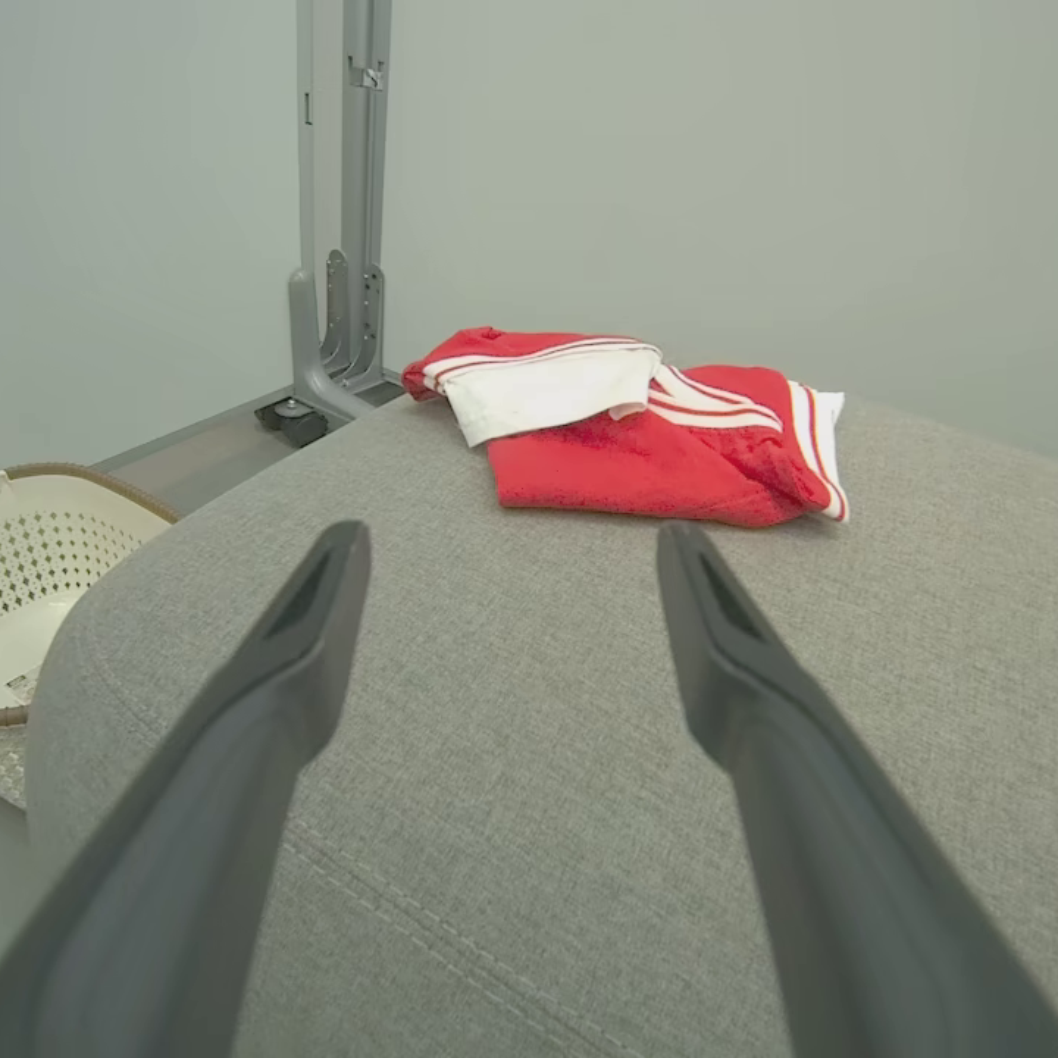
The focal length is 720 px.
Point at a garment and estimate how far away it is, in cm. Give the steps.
Location: (623, 435)
Edge pixels: (456, 412), (833, 443)
Apparent size = sqrt((833 - 456)^2 + (443 - 412)^2) = 378 px
True size ≈ 20.4 cm
Distance = focal length * true size / apparent size = 720 * 20.4 / 378 = 38.9 cm
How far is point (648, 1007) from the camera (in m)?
0.195
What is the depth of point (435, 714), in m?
0.257
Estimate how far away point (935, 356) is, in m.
0.763
